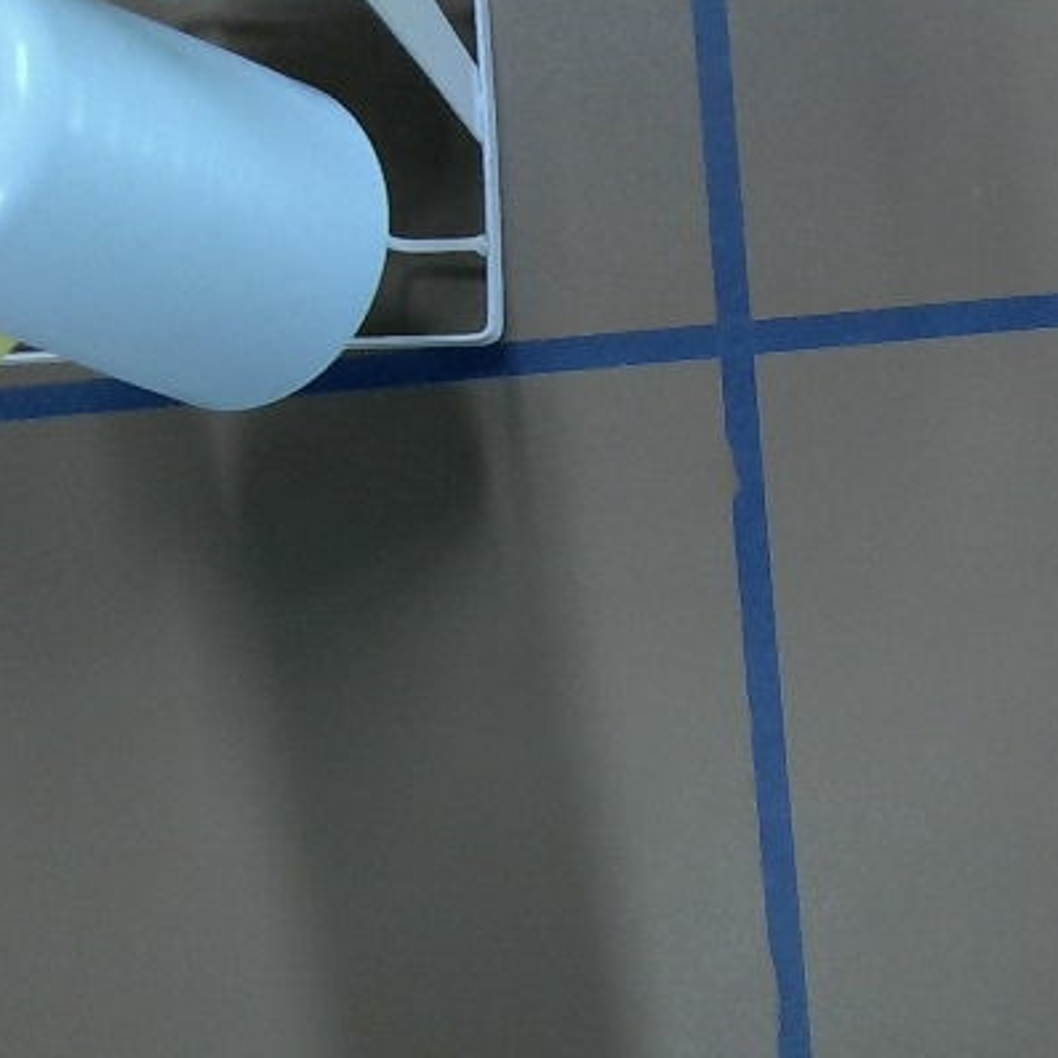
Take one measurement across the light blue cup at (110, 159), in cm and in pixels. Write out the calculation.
Real span ≈ 6.2 cm
Endpoints: (39, 345), (162, 26)
Span in pixels = sqrt((162 - 39)^2 + (345 - 26)^2) = 342 px
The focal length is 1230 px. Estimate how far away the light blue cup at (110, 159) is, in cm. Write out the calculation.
Depth = focal length * real span / span in pixels = 1230 * 6.2 / 342 = 22.3 cm
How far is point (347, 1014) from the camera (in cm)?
35.8
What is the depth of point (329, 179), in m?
0.25
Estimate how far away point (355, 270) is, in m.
0.26
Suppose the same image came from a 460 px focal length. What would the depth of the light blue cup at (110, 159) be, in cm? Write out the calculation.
Depth = focal length * real span / span in pixels = 460 * 6.2 / 342 = 8.3 cm
